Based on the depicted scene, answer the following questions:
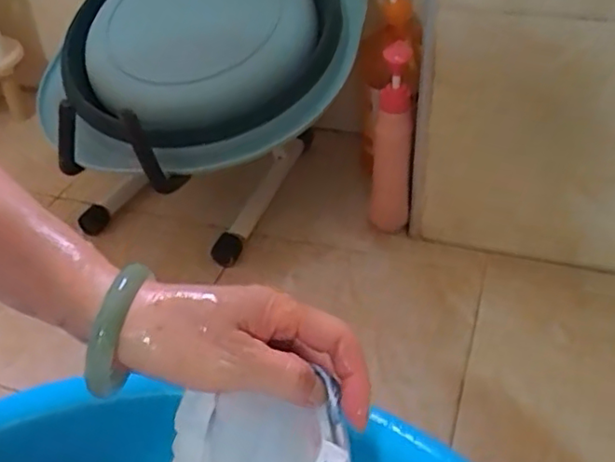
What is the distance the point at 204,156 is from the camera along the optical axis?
650 mm

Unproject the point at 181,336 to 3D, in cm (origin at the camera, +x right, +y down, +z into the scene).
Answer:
(-5.8, 4.9, 28.7)

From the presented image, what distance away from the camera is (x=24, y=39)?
1072mm

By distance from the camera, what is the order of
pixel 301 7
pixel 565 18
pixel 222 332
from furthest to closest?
1. pixel 301 7
2. pixel 565 18
3. pixel 222 332

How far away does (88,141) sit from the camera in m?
0.698

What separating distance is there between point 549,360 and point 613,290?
0.135 m

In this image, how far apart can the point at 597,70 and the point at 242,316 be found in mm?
470

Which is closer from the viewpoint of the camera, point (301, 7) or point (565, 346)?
point (565, 346)

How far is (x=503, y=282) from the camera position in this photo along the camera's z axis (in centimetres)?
70.9

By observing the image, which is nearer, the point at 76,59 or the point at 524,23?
the point at 524,23

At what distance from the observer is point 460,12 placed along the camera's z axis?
1.959 ft

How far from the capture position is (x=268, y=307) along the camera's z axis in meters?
0.302

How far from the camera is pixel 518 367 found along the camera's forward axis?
60.8cm

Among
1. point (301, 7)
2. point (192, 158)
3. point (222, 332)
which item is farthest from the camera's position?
point (301, 7)

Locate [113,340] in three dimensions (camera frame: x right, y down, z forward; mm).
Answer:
(-90, 51, 289)

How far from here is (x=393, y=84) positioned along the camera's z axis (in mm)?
681

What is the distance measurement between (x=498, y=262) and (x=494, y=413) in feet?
0.685

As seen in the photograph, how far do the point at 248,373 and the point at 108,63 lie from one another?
53.2cm

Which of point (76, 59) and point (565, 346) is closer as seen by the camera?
point (565, 346)

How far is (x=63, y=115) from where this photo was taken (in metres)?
0.646

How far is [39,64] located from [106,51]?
449mm

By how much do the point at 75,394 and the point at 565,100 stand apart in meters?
0.527

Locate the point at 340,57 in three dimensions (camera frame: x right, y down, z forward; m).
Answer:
(0.036, -0.190, 0.678)
